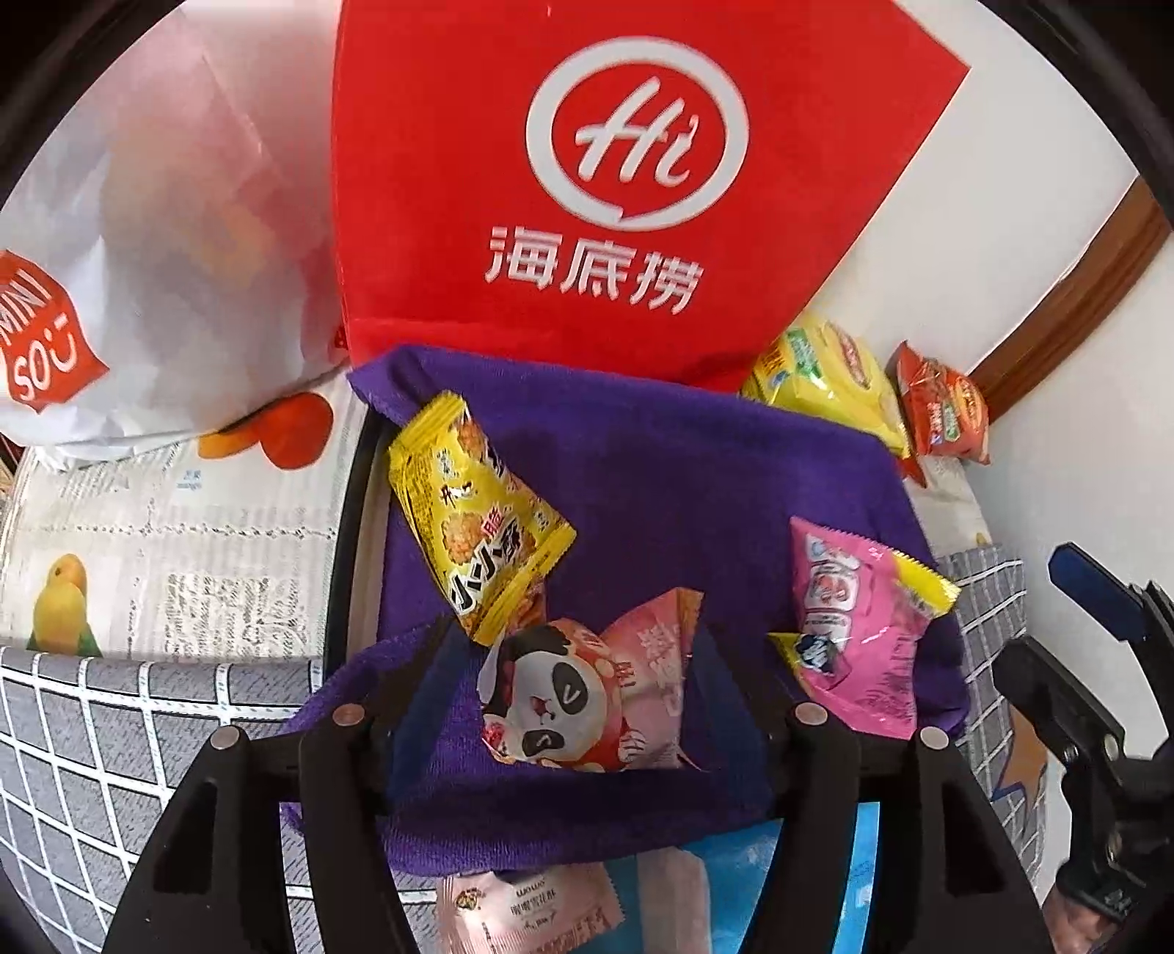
If this photo were cut into a left photo and a right photo, which one, right or left, would the orange bag at pixel (947,415) mostly be missing from? -> left
If this photo were flipped left-to-right, on which side would the orange bag at pixel (947,415) appear, left or right? -> left
